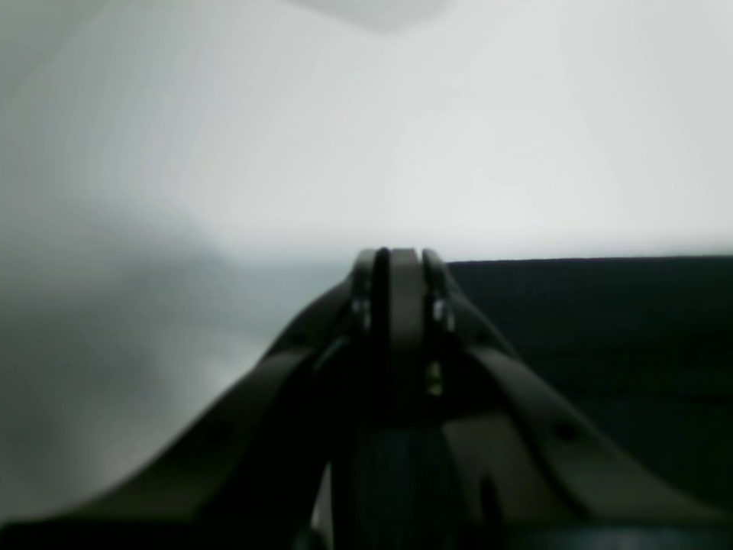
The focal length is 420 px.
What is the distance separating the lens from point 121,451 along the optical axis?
216 millimetres

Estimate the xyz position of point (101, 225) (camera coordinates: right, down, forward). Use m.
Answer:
(-0.148, -0.028, 0.242)

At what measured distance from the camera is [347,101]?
0.24 metres

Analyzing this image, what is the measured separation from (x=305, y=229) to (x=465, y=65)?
0.444 ft

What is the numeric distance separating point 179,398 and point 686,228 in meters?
0.29

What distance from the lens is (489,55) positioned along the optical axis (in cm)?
24.2

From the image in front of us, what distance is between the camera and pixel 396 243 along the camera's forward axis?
0.736ft

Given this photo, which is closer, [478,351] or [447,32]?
[478,351]

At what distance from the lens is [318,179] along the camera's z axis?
23.7 centimetres

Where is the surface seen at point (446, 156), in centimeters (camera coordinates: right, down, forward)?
(4.6, -6.7, 23.3)

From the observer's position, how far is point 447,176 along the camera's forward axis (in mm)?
231

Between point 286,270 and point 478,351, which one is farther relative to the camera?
point 286,270

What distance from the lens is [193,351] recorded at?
0.734ft

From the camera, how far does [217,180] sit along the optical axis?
24.2 centimetres

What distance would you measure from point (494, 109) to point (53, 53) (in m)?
0.27

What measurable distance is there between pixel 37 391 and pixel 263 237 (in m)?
0.14

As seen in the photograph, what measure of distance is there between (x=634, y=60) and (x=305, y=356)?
0.27 m

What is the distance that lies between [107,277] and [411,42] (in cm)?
22.1

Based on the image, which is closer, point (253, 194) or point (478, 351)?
point (478, 351)

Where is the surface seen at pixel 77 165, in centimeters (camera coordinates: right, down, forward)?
(-16.7, -6.4, 25.1)

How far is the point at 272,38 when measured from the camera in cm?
25.8
